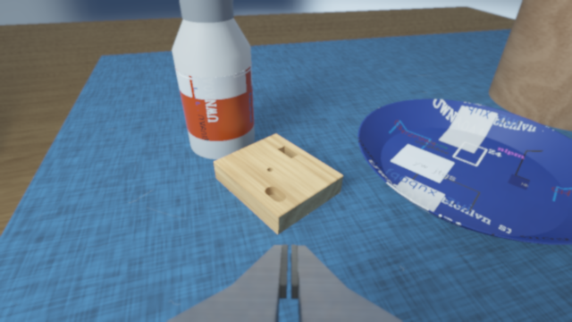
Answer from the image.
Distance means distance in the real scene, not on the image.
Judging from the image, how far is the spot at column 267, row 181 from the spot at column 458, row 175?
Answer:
roughly 0.126 metres
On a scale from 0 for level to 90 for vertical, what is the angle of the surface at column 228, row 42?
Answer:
roughly 61 deg
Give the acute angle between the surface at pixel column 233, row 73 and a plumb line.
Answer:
roughly 1 deg
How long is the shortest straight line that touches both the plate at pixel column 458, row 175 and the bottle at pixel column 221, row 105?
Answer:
roughly 0.074 metres
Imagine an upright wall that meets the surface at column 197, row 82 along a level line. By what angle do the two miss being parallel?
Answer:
roughly 0 deg
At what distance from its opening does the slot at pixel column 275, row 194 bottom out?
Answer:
roughly 0.007 metres
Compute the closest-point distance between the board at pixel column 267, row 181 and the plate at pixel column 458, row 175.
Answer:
roughly 0.016 metres
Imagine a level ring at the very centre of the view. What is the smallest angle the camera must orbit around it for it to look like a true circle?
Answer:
roughly 53 deg
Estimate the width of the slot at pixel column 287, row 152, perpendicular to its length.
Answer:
roughly 0.007 metres
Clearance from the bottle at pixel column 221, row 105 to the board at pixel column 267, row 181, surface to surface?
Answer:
roughly 0.011 metres
